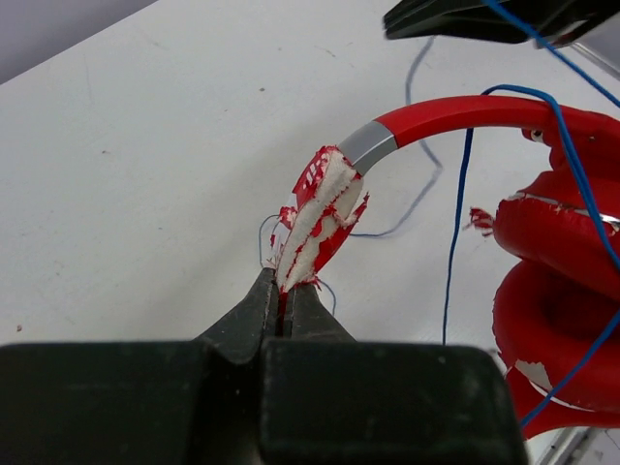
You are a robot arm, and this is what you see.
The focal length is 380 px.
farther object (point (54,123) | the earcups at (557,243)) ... point (54,123)
